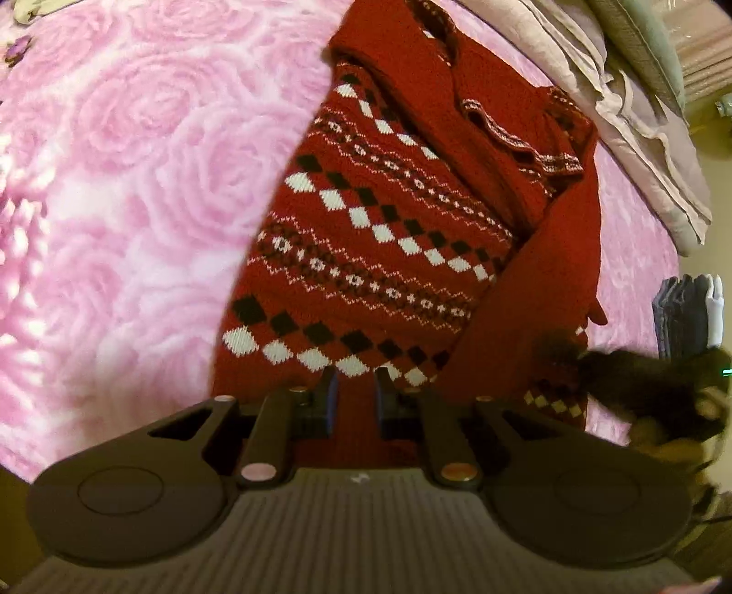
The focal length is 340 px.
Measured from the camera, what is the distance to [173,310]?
189 millimetres

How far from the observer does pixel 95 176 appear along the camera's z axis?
7.07 inches

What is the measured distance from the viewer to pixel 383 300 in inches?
9.37

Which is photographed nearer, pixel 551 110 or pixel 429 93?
pixel 429 93

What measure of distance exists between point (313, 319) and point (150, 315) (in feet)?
0.346

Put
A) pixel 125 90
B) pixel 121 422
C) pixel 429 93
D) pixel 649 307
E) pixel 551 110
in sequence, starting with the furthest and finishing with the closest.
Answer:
1. pixel 649 307
2. pixel 551 110
3. pixel 429 93
4. pixel 125 90
5. pixel 121 422

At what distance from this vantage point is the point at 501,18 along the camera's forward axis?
37.8 cm

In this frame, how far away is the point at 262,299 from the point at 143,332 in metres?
0.081

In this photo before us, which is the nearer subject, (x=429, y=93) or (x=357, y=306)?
(x=357, y=306)

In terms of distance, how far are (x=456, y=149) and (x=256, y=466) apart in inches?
11.88

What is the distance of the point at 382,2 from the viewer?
29.4 cm

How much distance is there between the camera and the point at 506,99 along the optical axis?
35.6 centimetres

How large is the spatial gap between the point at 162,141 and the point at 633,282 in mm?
750

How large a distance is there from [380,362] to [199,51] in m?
0.307

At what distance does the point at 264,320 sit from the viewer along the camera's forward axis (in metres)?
0.202

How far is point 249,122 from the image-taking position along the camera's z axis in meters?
0.238

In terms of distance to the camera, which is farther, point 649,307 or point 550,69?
point 649,307

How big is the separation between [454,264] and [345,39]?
24.3 cm

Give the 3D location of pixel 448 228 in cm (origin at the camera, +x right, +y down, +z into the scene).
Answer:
(7.4, -5.5, 27.5)

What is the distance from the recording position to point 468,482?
56mm

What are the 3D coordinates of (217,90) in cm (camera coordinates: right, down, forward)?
(-11.7, -16.9, 22.8)

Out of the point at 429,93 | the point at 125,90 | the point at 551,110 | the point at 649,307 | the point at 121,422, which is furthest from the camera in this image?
the point at 649,307

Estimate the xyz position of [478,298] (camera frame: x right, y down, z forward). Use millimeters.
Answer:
(101, 4, 277)
